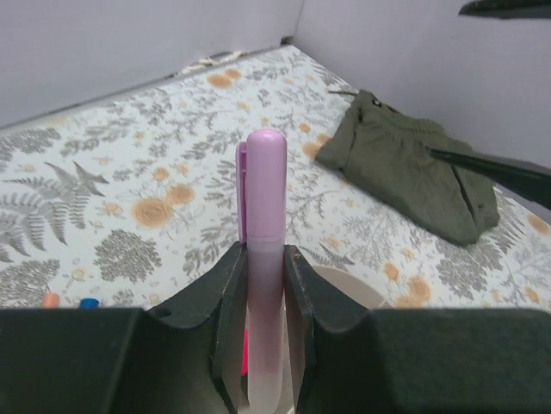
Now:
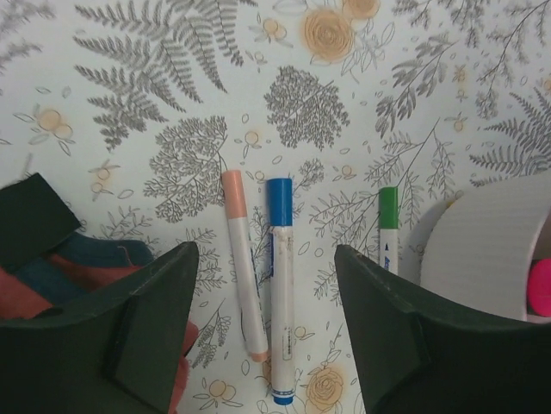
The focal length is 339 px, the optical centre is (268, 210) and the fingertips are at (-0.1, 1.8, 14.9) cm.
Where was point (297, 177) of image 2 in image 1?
[109, 302]
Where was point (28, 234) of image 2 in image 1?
out of view
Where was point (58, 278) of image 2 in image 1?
out of view
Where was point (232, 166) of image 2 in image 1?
[55, 292]
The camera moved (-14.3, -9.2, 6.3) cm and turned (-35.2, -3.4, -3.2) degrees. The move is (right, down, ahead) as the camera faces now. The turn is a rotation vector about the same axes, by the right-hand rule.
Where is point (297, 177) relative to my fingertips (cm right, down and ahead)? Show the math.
Same point in image 1: (109, 302)
Lens distortion: small
Without the rotation = (109, 302) rotated by (35.2, 3.4, 3.2) degrees = (129, 78)
Shift in x = 129 - 297 = -168 px
Pixels from centre = 129 - 268 = -139 px
Depth = (focal length · move right - pixels from centre · move ahead) / shift = (339 · (-14.3) - (-139) · 6.3) / (-168) = (-4847.7 - (-875.7)) / (-168) = -3972 / (-168) = 23.6 cm
Right of the camera = (x - centre x) · depth / focal length = (297 - 268) · 23.6 / 339 = 2.0 cm
Down from the camera = (y - centre y) · depth / focal length = (177 - 210) · 23.6 / 339 = -2.3 cm
Offset = (right, down, depth) - fingertips = (2.0, -2.3, 23.6) - (-0.1, 1.8, 14.9) = (2.1, -4.1, 8.7) cm
Between the fingers? no
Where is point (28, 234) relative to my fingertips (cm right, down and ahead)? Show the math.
Same point in image 1: out of view, so can't triangulate
Estimated depth ≈ 16.8 cm
Right of the camera ≈ -12.1 cm
Down from the camera ≈ 1.2 cm
Offset = (right, down, depth) - fingertips = (-12.1, 1.2, 16.8) - (-0.1, 1.8, 14.9) = (-12.0, -0.6, 1.9) cm
Between the fingers? no
